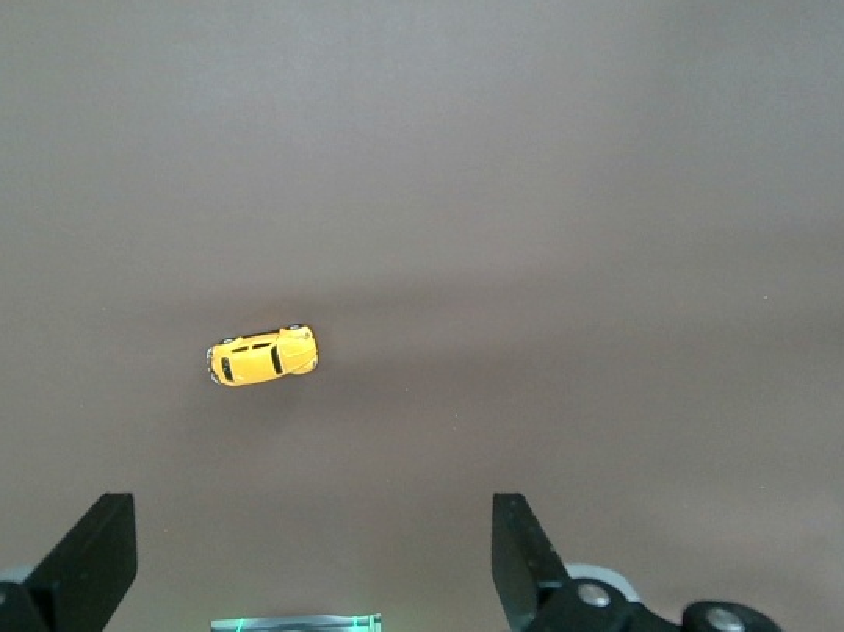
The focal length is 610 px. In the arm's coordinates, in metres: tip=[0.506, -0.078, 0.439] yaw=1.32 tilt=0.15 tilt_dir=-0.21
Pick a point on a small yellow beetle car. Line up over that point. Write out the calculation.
Small yellow beetle car: pixel (263, 355)
Where the gripper would land: (340, 231)
Error right in the picture ≈ -0.077 m
Error up in the picture ≈ -0.116 m
Picture right, in the arm's axes = (cos(yaw), sin(yaw)) = (cos(1.32), sin(1.32)) = (0.248, 0.969)
Picture up, in the arm's axes = (-sin(yaw), cos(yaw)) = (-0.969, 0.248)
Move = error right * picture right + error up * picture up = -0.077 * (0.248, 0.969) + (-0.116) * (-0.969, 0.248) = (0.093, -0.103) m
New position = tip + move = (0.506, -0.078) + (0.093, -0.103) = (0.599, -0.181) m
Distance to move = sqrt(0.093^2 + (-0.103)^2) = 0.139 m
Lined up to begin with (within 0.02 m)? 0.139 >= 0.02, so no
